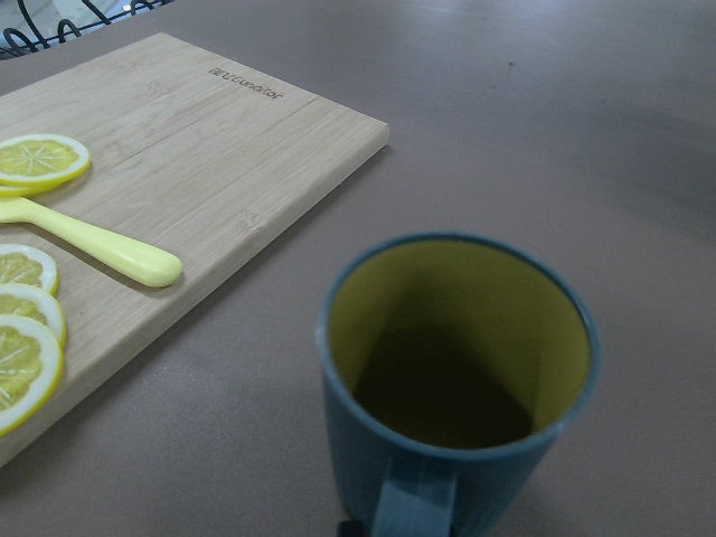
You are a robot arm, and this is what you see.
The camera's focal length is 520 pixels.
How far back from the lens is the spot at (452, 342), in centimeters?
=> 19.5 centimeters
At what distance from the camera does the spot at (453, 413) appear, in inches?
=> 8.5 inches
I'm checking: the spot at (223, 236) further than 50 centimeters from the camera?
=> no
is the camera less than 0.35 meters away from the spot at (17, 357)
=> yes
